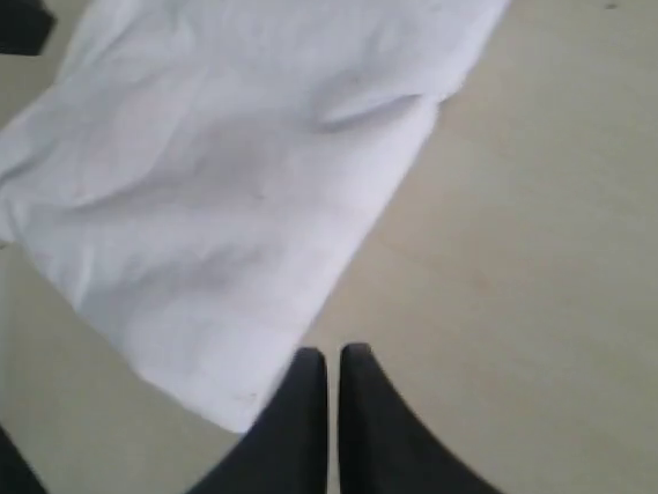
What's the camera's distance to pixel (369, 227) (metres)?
0.264 m.
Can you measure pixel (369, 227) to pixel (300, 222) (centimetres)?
4.1 cm.
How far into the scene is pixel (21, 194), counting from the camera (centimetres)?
39.5 cm.
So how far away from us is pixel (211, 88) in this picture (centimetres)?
33.1 cm.
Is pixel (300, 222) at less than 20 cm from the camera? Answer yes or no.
No.
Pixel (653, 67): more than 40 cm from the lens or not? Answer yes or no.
No.
